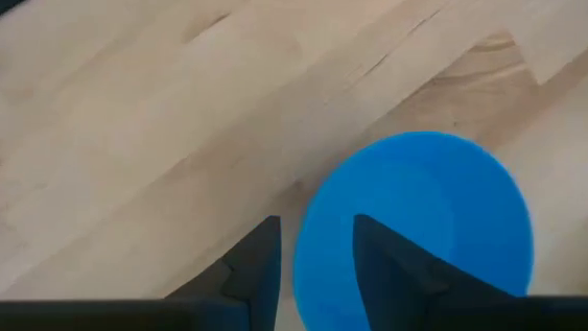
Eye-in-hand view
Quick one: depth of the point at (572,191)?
0.223 m
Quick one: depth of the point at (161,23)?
0.170 m
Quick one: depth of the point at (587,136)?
0.223 m
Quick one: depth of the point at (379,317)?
0.084 m
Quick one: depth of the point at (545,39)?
0.214 m
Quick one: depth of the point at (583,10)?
0.218 m
